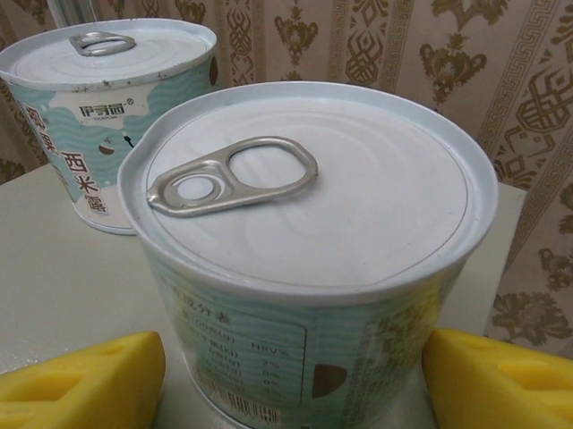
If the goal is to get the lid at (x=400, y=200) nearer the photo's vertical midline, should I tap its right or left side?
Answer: Right.
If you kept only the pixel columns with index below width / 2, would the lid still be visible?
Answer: No.
